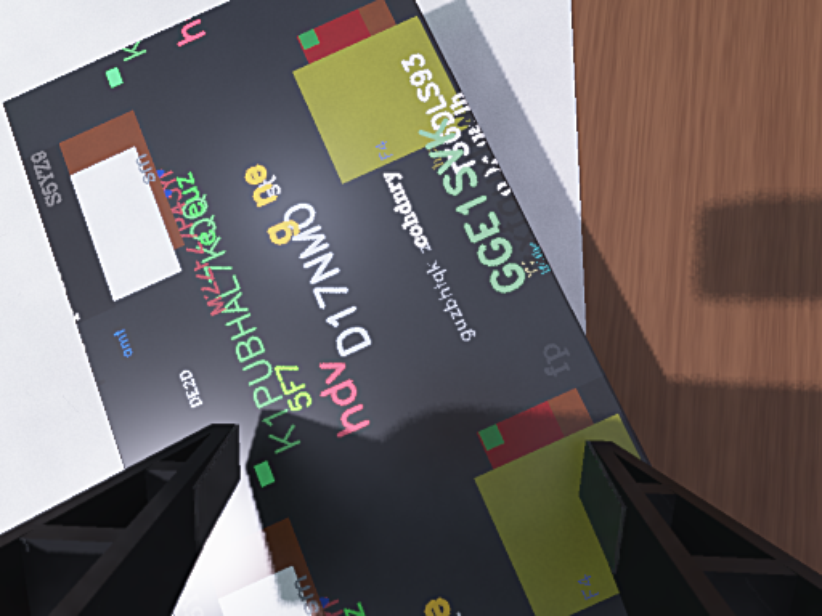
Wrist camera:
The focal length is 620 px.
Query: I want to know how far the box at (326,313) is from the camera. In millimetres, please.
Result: 150 millimeters
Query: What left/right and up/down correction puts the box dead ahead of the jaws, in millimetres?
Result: left 21 millimeters and up 27 millimeters
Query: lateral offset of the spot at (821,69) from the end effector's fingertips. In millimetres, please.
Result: right 135 millimeters
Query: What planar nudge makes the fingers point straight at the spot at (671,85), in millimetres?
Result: right 86 millimeters and up 85 millimeters
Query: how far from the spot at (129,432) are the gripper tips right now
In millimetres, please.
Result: 69 millimeters
